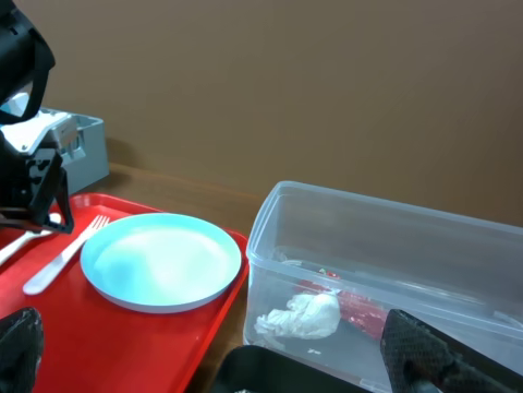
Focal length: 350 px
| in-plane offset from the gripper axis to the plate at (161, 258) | 6.3 centimeters to the left; 17.6 centimeters down |
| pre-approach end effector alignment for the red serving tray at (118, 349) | 8.3 centimeters to the left; 17.8 centimeters down |
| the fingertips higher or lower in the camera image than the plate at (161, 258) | lower |
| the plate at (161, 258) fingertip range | 34.2 centimeters |
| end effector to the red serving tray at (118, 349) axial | 15.0 centimeters |
